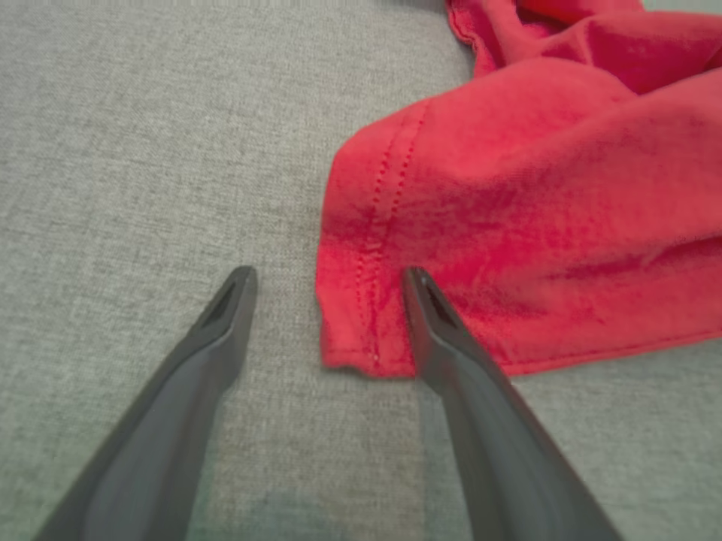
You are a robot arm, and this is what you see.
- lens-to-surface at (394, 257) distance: 9.9 cm
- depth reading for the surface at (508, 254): 9.7 cm
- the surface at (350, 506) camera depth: 7.9 cm
